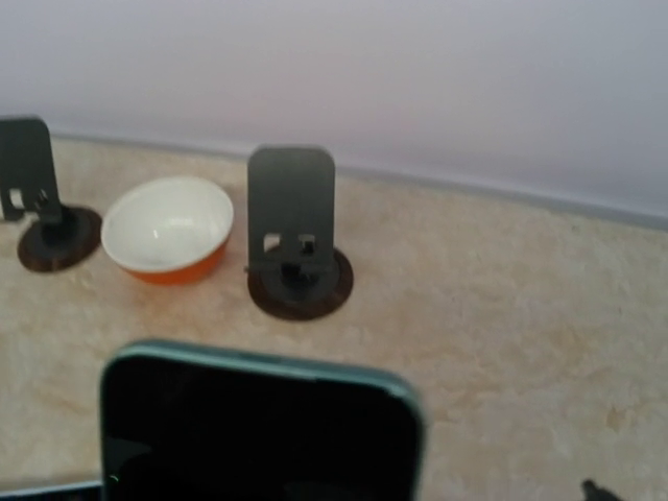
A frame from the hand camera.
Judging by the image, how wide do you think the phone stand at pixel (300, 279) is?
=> 2.6 inches
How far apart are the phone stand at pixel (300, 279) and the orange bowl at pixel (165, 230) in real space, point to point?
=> 5.5 inches
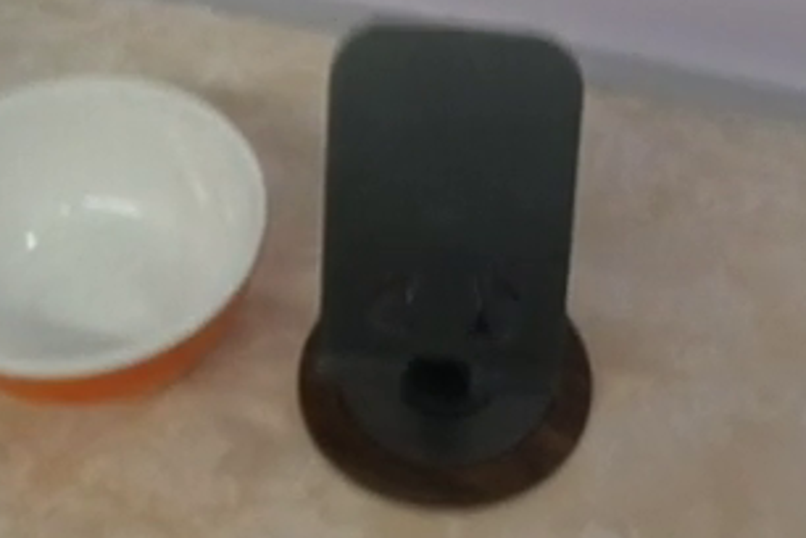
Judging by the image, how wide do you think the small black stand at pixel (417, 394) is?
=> 2.6 inches
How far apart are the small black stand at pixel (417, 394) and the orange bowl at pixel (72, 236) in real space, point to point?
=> 5.0 inches
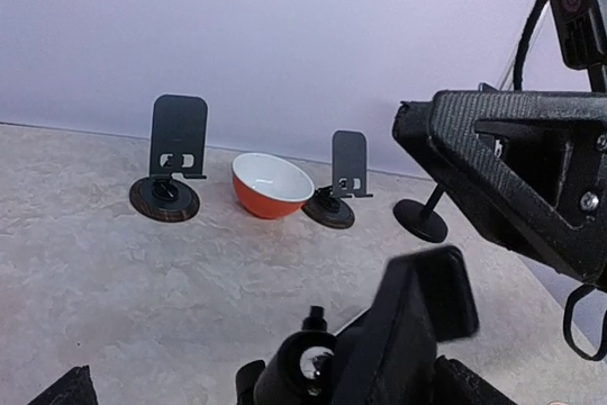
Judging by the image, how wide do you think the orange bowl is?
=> 4.3 inches
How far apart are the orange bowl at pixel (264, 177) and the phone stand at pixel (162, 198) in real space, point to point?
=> 6.3 inches
